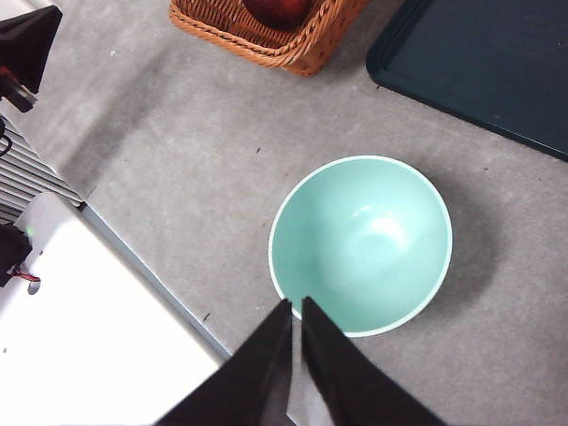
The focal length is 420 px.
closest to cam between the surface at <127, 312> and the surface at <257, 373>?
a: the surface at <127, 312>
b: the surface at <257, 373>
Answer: b: the surface at <257, 373>
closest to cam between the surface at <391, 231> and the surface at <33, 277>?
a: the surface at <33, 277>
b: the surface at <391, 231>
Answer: b: the surface at <391, 231>
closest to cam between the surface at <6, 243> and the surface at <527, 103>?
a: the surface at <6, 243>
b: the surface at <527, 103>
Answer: b: the surface at <527, 103>
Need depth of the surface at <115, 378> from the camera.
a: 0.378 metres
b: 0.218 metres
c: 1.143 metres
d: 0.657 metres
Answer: a: 0.378 metres
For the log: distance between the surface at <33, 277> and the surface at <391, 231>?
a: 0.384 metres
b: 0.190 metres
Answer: a: 0.384 metres
